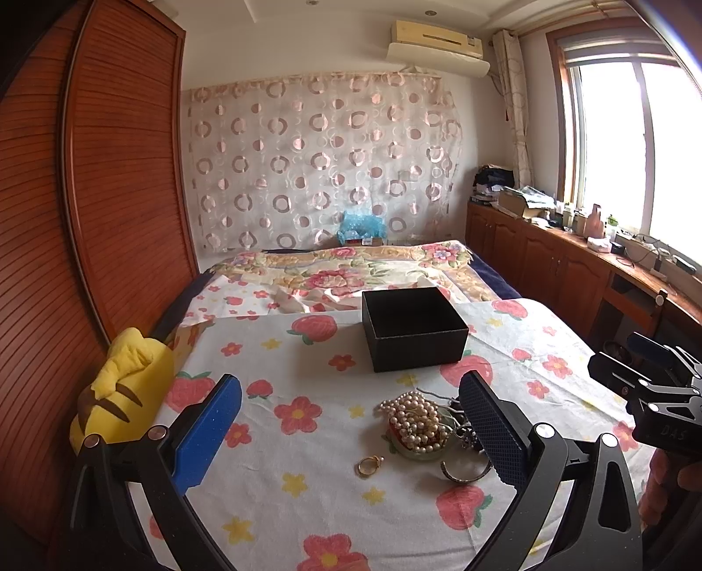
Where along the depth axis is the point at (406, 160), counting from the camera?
1.969 m

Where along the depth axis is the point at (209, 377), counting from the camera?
0.334 m

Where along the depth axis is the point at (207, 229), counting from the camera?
2.026 m

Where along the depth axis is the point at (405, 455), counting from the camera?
0.234 m

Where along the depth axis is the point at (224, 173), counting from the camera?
1.841 m

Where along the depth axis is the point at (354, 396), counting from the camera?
0.313 m

